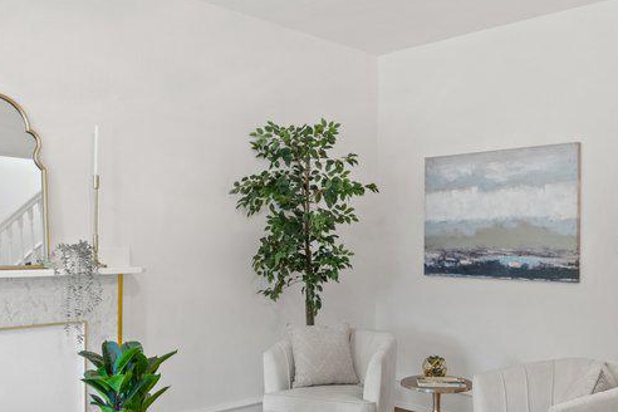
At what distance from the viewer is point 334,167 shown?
469 cm

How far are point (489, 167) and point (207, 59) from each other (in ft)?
7.10

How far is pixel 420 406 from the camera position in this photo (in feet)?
16.7

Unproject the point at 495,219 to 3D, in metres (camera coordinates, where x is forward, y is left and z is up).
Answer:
(4.73, -1.38, -0.11)

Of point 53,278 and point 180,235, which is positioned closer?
point 53,278

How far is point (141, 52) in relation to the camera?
13.5 feet

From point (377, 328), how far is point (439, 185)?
135 cm

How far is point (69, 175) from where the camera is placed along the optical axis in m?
3.72

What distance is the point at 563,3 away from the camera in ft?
14.0

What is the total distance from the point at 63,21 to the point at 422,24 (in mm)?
2454

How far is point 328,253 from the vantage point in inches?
176

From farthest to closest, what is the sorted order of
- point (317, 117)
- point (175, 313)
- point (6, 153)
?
1. point (317, 117)
2. point (175, 313)
3. point (6, 153)

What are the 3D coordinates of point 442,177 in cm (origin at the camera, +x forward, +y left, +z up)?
(507, -105, 20)

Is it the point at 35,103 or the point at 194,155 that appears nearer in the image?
the point at 35,103

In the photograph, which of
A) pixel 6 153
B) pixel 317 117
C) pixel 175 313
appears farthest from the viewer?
pixel 317 117

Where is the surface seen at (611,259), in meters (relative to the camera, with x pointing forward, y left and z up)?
(4.11, -1.95, -0.36)

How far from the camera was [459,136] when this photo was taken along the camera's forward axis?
4.99 m

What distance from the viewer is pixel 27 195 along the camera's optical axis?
3530 mm

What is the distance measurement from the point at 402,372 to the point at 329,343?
136cm

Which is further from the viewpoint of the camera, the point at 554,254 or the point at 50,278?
the point at 554,254

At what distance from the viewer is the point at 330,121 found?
5.23 meters

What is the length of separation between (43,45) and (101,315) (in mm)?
1551

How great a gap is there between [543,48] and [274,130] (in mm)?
1939
